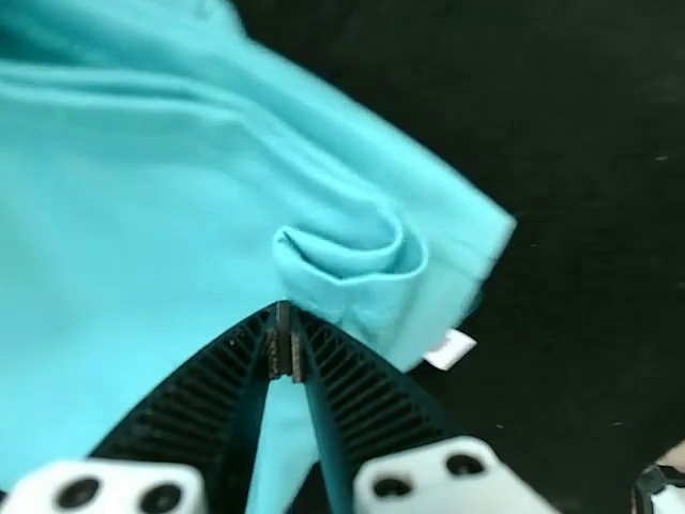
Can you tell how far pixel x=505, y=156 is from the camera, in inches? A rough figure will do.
I'd say 6 inches.
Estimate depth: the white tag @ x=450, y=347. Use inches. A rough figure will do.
The white tag @ x=450, y=347 sits about 6 inches away.
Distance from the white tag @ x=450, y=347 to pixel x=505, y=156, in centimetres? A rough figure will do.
Close to 7 centimetres.
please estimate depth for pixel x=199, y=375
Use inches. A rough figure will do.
It's roughly 4 inches from the lens.
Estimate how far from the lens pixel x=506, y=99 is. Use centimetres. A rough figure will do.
Around 15 centimetres.
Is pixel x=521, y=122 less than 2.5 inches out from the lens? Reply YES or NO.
NO
